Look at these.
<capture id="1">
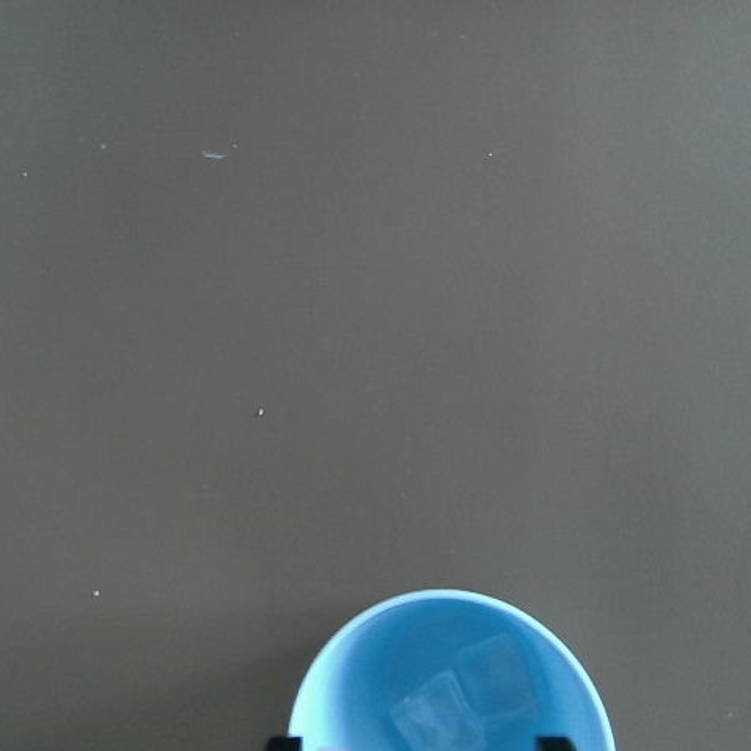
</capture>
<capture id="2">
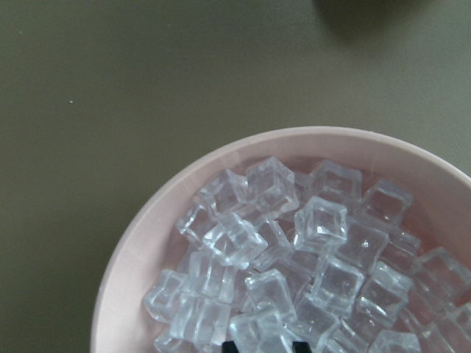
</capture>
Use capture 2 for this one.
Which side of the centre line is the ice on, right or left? left
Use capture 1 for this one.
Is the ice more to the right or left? right
